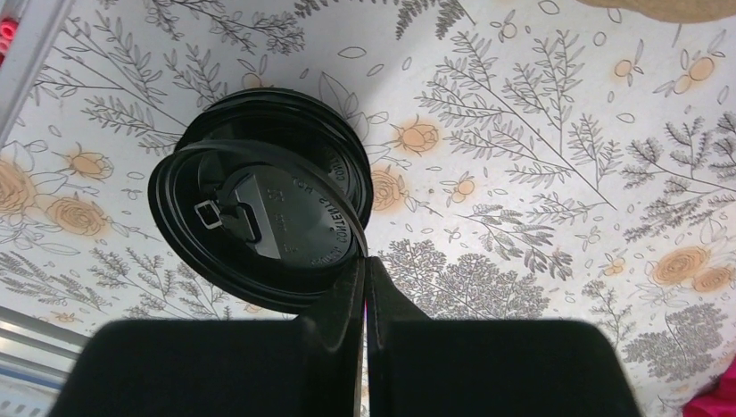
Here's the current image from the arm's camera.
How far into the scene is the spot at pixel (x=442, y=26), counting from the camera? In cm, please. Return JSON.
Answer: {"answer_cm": 17.2}
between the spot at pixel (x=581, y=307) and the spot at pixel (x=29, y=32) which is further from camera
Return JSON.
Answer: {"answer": "spot at pixel (x=581, y=307)"}
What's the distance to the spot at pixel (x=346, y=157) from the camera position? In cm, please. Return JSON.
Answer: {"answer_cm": 18.1}
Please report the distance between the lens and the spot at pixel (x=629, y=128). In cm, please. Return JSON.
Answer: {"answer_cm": 20.9}
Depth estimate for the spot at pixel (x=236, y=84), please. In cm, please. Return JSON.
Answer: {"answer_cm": 18.1}
